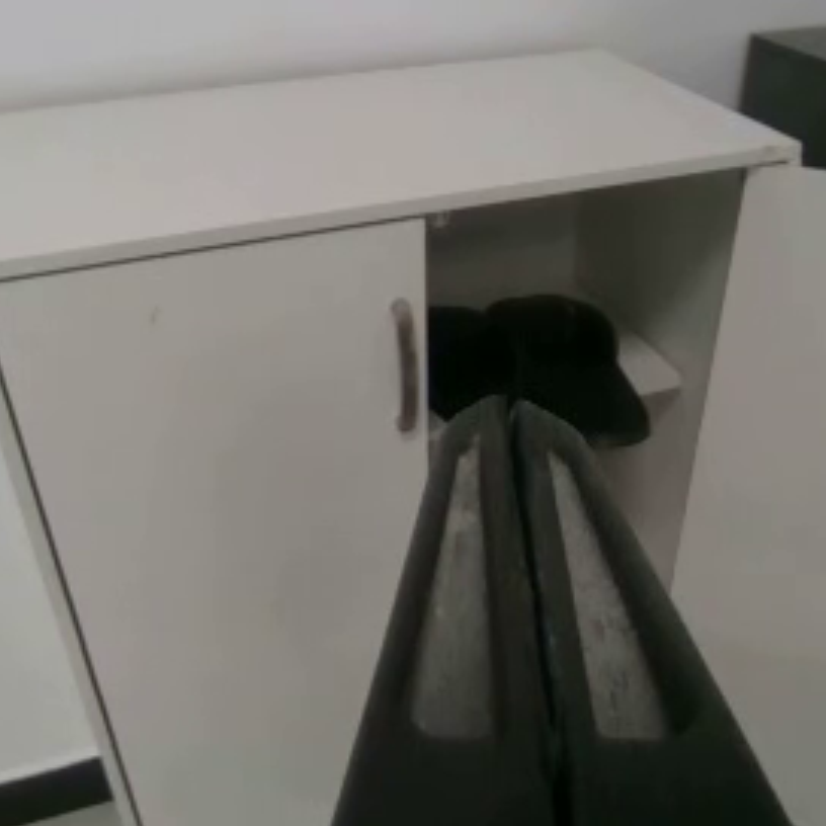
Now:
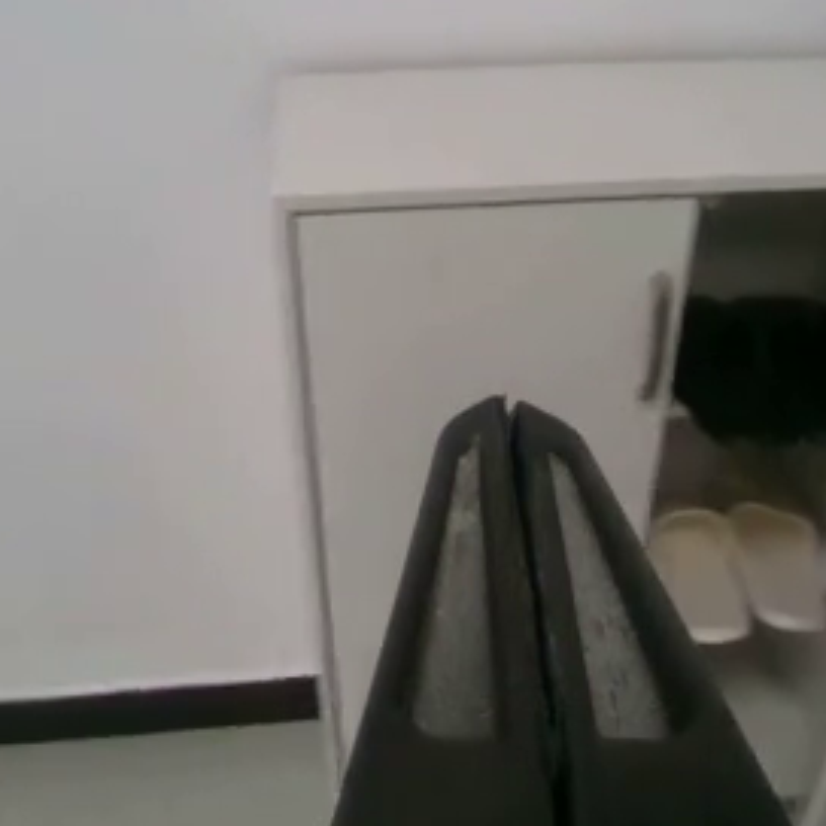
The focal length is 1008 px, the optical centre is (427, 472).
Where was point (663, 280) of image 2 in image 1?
[402, 307]
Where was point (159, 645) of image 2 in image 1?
out of view
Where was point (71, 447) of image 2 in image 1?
out of view
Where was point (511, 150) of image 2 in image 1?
[218, 185]
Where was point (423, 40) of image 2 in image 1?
[118, 68]
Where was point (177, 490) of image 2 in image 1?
out of view
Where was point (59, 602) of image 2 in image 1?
out of view
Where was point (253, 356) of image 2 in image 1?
out of view
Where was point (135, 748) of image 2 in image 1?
out of view
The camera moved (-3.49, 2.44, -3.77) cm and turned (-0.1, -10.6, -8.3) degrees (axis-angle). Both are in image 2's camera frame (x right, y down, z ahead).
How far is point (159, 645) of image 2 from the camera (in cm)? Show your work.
Match in image 1: out of view, so can't triangulate
Depth ≈ 100.4 cm
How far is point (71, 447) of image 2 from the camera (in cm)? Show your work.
Match in image 1: out of view, so can't triangulate
Depth ≈ 85.8 cm
